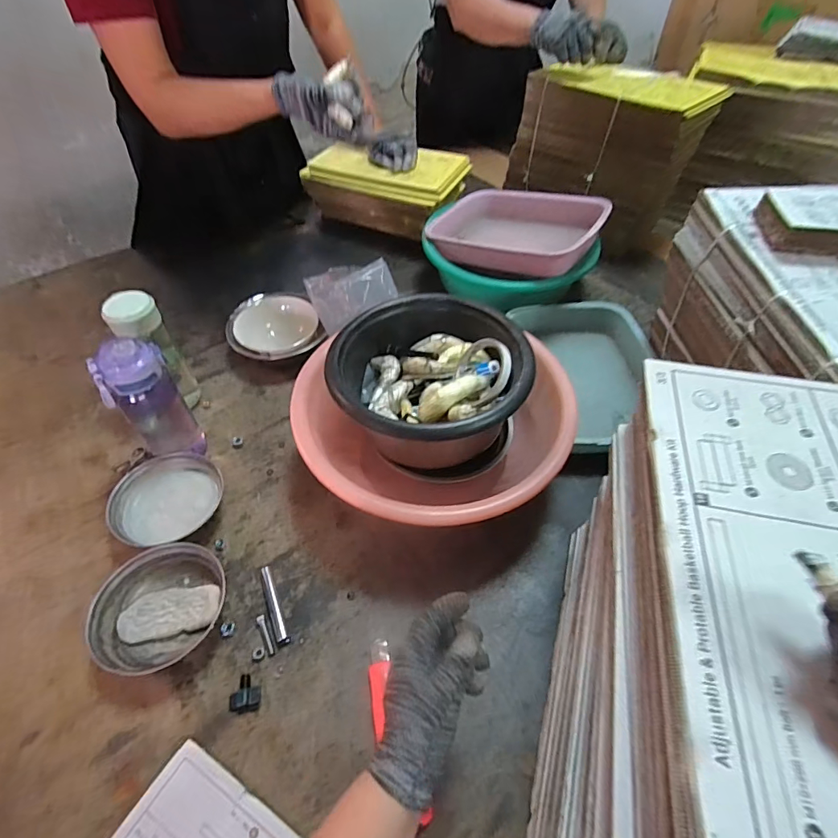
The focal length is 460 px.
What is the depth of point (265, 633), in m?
0.53
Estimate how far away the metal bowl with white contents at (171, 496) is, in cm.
63.1
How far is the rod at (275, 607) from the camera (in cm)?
55.7
